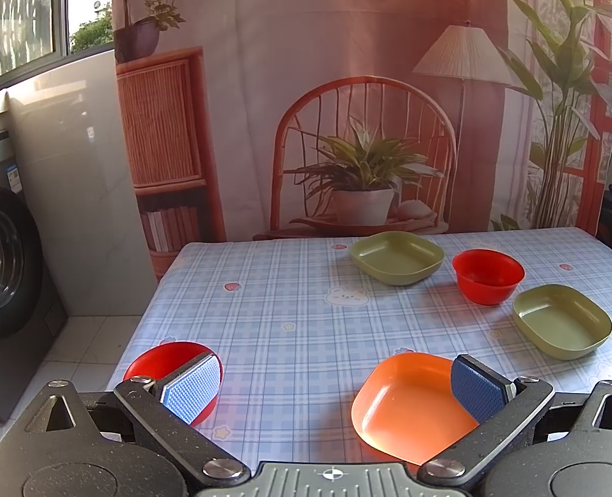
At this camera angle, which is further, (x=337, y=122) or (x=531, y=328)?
(x=337, y=122)

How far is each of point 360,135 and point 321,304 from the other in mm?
369

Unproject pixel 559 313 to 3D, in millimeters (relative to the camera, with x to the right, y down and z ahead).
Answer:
(358, 88, 445)

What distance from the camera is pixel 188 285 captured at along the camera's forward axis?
1.954 ft

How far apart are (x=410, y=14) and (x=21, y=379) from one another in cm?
144.8

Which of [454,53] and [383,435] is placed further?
[454,53]

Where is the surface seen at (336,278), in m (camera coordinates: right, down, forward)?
(0.047, 0.046, 0.587)

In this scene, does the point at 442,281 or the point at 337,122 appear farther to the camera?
the point at 337,122

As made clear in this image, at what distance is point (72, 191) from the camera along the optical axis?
3.477 feet

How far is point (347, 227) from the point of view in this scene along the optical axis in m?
0.816

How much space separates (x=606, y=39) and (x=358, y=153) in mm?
708

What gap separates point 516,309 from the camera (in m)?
0.446

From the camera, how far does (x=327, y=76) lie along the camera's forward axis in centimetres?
66.0

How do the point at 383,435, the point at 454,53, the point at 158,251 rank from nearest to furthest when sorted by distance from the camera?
the point at 383,435 < the point at 454,53 < the point at 158,251

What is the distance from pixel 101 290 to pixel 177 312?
905 mm

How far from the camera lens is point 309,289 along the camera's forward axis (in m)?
0.563

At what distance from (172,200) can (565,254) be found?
2.614 feet

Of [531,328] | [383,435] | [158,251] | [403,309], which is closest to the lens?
[383,435]

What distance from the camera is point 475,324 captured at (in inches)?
17.90

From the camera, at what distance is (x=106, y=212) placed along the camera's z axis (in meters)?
1.102

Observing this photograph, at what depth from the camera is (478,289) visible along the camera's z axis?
47.7 centimetres

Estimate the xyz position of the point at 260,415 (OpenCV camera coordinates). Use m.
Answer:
(-0.048, 0.165, 0.352)

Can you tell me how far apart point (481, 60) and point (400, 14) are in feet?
0.632
